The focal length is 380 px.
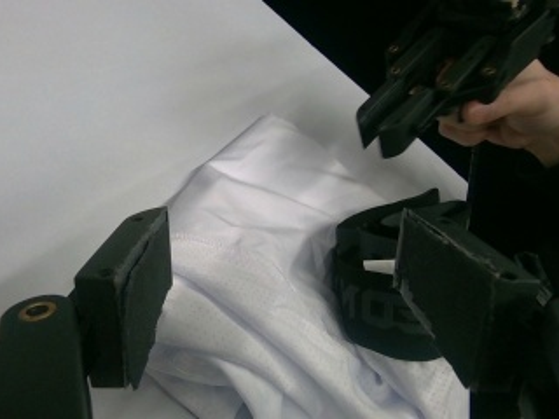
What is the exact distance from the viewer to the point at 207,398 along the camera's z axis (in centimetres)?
13.2

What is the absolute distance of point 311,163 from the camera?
28.9 cm

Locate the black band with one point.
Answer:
[371, 297]

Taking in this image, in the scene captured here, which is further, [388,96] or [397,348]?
[388,96]

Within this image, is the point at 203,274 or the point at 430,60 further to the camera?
the point at 430,60

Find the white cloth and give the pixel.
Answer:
[266,262]

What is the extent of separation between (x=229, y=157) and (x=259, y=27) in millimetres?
230

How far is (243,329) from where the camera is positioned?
141mm

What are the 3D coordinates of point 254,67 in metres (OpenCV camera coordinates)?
(-0.023, -0.126, 0.334)

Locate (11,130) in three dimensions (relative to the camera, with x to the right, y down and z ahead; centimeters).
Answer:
(-12.1, -3.6, 16.0)

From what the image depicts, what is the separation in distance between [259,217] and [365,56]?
1.126ft

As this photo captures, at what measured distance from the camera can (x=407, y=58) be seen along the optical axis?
23.7cm

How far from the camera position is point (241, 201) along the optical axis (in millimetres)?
218

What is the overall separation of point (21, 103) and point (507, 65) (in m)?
0.258

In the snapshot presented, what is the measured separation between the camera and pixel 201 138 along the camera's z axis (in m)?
0.234

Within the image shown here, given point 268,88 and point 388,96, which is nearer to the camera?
point 388,96

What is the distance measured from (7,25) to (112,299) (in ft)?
0.698

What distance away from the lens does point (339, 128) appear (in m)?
0.356

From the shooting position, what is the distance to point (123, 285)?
67mm
